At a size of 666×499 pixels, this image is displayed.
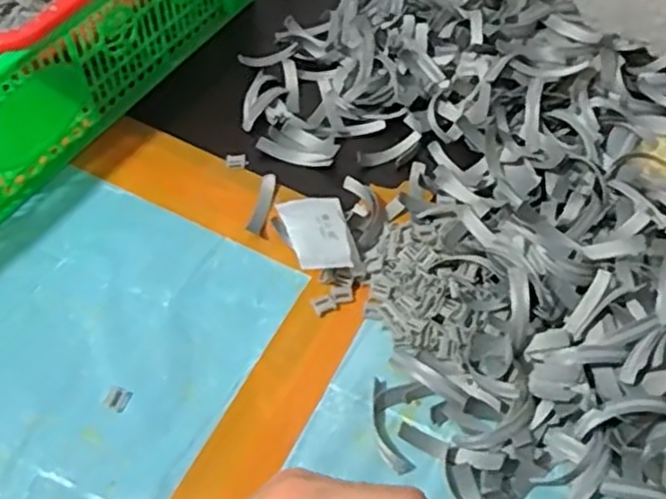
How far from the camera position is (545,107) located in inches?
19.56

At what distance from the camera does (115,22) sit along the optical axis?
0.491 metres

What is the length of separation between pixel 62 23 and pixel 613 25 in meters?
0.411

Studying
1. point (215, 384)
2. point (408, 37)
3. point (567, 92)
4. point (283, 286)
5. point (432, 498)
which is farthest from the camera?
point (408, 37)

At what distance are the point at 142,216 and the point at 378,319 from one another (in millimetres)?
173

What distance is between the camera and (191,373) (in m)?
0.398

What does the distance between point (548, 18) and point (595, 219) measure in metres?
0.171

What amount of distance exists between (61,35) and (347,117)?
0.201m

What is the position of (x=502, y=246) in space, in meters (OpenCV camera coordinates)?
(0.101, -0.002, 0.420)

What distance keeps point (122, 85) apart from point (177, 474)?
0.986ft

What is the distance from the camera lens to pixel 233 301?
426 mm

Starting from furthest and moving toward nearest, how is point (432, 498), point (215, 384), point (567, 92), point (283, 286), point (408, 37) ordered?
point (408, 37)
point (567, 92)
point (283, 286)
point (215, 384)
point (432, 498)

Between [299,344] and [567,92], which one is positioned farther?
[567,92]

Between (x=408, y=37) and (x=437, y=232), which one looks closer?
(x=437, y=232)

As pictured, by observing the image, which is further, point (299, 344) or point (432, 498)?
point (299, 344)

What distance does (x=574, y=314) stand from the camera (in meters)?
0.391

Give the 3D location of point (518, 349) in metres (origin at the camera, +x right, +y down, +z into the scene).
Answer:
(0.103, 0.056, 0.392)

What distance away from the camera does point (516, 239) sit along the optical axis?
1.356 ft

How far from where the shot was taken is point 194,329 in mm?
417

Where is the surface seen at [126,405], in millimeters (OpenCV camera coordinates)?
(-113, 86, 388)

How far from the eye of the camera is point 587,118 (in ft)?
1.589

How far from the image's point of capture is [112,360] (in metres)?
0.405

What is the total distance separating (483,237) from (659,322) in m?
0.107
